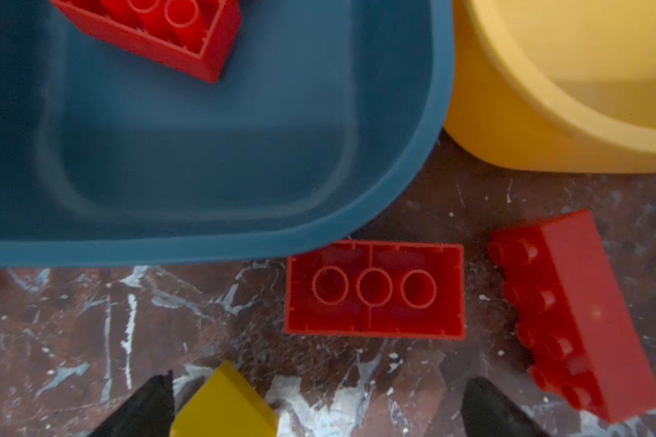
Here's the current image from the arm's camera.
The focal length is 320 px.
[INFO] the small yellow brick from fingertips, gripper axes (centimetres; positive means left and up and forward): [+3.3, -2.5, +0.5]
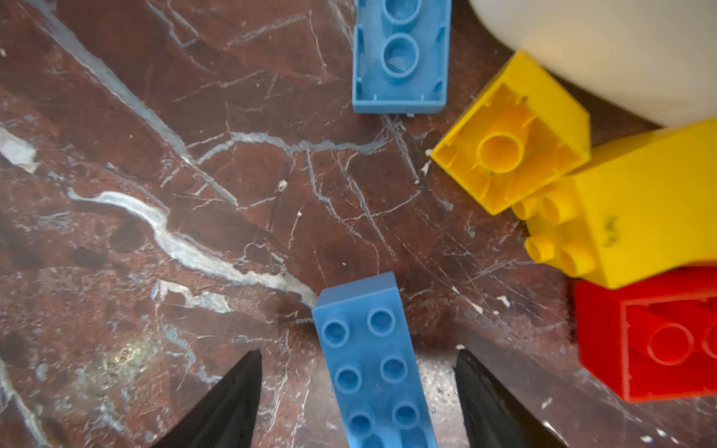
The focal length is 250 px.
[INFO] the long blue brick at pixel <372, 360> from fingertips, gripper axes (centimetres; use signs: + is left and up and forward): [-0.6, +1.0, -0.5]
